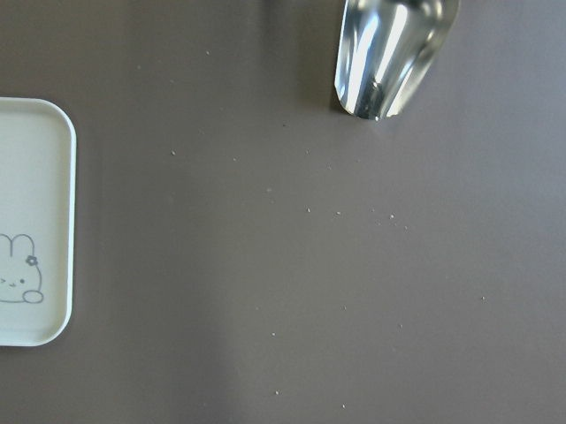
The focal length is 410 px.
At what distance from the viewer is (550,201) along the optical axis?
0.406m

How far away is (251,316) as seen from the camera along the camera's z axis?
1.278ft

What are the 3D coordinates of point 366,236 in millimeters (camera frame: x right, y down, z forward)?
(80, 25, 395)

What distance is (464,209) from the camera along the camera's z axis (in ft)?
1.315

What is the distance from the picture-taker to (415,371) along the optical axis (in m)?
0.400

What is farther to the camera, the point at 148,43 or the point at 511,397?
the point at 511,397

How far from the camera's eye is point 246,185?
1.273 ft

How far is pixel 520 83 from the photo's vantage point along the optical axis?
403mm

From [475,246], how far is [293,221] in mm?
181

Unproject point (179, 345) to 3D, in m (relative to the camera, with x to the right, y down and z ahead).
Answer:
(-0.098, 0.128, 0.386)

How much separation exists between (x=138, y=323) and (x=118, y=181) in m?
0.134

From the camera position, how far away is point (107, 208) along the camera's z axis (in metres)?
0.380

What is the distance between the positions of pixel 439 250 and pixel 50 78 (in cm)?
40.2

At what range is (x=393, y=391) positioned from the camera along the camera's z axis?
39.9 centimetres

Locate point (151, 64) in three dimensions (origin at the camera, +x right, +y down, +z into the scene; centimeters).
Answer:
(-12.3, -13.6, 38.1)

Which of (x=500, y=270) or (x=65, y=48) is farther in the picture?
(x=500, y=270)

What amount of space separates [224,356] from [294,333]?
0.229ft

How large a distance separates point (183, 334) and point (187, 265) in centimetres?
6.5

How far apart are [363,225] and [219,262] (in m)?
0.142

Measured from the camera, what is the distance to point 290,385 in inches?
15.45
